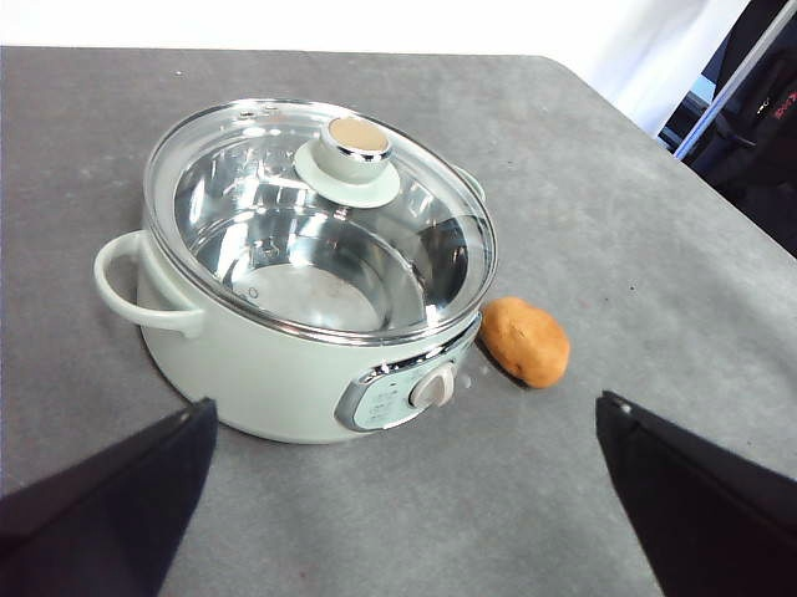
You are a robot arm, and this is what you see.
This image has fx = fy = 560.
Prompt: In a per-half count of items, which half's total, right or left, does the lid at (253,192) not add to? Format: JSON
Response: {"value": "right"}

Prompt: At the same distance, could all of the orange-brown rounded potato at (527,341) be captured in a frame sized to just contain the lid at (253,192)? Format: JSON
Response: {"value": "yes"}

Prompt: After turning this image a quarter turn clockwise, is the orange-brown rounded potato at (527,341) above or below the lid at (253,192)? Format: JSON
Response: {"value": "below"}

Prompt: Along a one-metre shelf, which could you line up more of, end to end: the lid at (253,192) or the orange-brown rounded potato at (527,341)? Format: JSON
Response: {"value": "the orange-brown rounded potato"}

